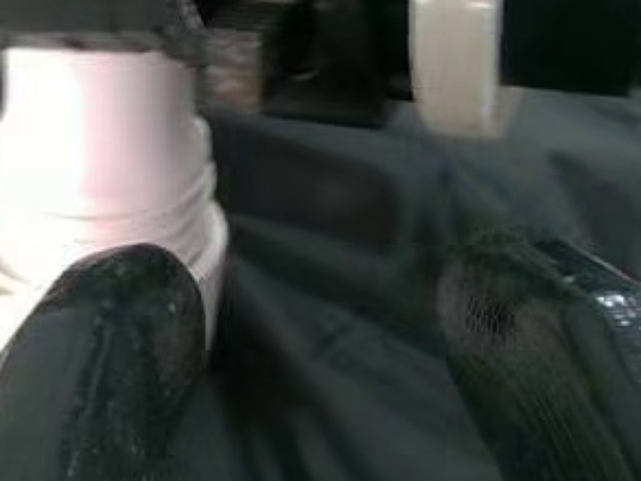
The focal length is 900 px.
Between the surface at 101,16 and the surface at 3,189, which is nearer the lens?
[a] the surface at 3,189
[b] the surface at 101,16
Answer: b
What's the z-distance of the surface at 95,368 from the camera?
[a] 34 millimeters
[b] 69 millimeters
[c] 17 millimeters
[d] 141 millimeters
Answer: b
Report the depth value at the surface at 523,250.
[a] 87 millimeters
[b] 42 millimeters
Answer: a
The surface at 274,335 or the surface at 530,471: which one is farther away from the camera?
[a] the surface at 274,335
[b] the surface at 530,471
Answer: a
